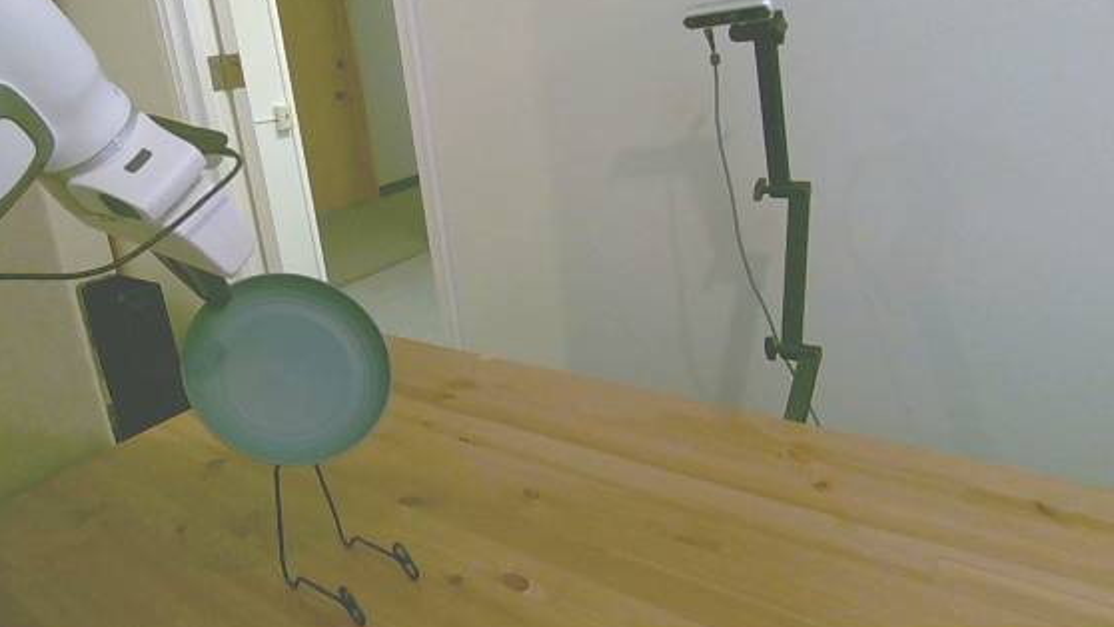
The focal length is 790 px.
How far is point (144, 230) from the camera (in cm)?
62.7
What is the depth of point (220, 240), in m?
0.59
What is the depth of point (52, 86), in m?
0.51
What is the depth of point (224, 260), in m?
0.60
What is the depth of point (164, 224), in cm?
56.6
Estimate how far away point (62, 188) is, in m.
0.56
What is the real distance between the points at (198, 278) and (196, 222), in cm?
12.8
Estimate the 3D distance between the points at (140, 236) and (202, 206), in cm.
10.2
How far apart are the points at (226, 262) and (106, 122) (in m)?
0.13
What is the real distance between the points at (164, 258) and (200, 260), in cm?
9.2
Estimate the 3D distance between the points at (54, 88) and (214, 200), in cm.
12.8
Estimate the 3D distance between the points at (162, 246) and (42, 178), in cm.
10.5
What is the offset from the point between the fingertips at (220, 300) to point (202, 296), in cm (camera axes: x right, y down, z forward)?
-1.0, -0.5, -1.9
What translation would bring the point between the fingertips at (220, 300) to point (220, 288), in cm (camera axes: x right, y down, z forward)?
0.7, -1.2, -2.0
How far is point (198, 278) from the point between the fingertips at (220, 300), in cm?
5.7
